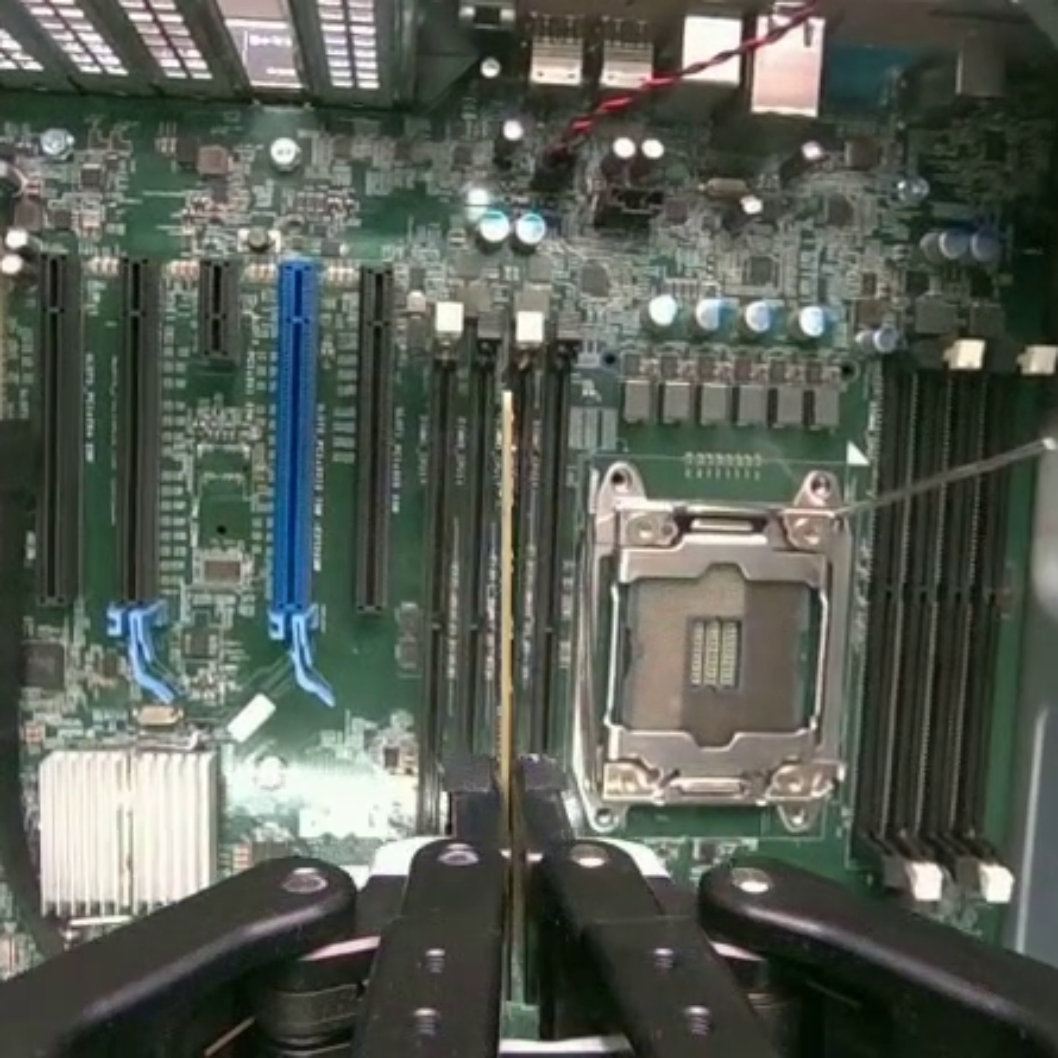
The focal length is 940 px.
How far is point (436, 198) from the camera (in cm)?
24.9
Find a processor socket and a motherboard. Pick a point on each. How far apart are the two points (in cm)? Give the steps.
Processor socket: at (709, 690), depth ~ 26.0 cm
Motherboard: at (460, 429), depth ~ 25.2 cm
Difference across the image ~ 10.0 cm
Depth difference = 26.0 - 25.2 = 0.8 cm
Distance = sqrt(difference across the image**2 + depth difference**2) = sqrt(10.0**2 + 0.8**2) = 10.0 cm
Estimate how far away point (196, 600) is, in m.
0.25
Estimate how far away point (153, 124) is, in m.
0.24
